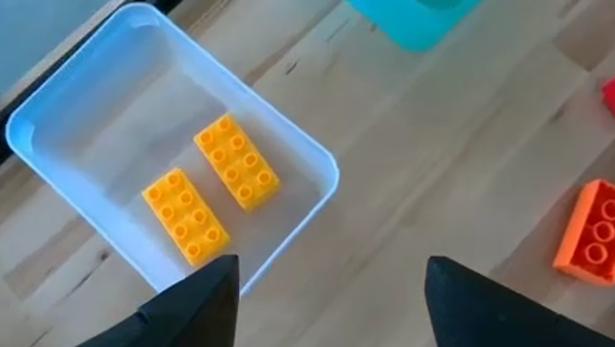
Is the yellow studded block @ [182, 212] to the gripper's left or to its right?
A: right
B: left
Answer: B
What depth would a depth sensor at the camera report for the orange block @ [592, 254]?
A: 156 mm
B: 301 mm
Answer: B
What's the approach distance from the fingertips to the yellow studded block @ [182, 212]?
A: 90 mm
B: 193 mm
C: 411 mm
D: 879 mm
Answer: B
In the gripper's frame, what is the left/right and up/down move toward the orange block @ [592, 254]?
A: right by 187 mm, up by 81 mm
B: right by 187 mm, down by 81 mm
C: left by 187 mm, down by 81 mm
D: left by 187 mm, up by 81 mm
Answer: B
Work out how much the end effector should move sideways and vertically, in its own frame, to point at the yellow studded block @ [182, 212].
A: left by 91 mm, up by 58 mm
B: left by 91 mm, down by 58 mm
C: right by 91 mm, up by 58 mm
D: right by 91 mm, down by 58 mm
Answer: B
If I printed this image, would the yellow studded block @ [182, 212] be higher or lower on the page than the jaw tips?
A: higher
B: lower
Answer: A
